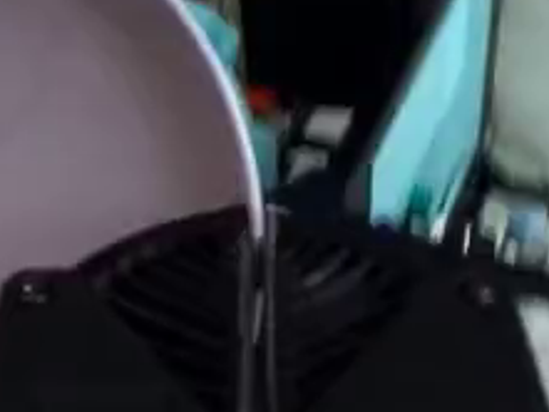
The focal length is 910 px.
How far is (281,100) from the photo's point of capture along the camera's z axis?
7.966 feet

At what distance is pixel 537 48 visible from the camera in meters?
2.711

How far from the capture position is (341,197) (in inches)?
57.78

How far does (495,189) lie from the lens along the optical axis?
3016 millimetres

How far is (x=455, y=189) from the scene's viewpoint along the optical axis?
2434mm
